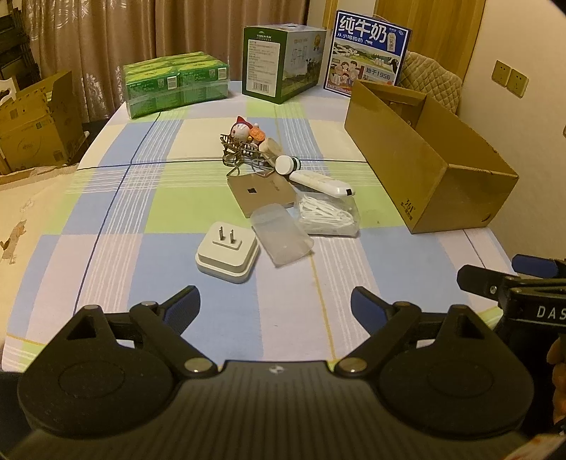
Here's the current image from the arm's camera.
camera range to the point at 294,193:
40 centimetres.
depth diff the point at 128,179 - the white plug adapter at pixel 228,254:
11 centimetres.
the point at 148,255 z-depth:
30 centimetres.
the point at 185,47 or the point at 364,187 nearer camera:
The point at 364,187.
